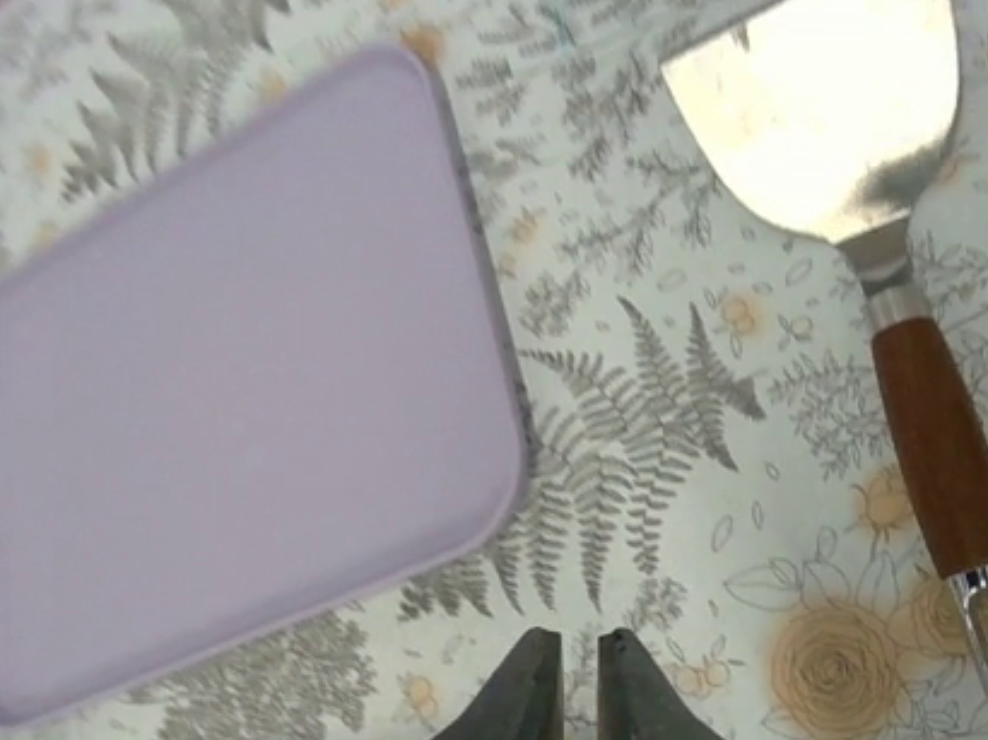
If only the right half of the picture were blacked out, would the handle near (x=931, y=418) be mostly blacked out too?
yes
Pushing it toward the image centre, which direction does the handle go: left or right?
left
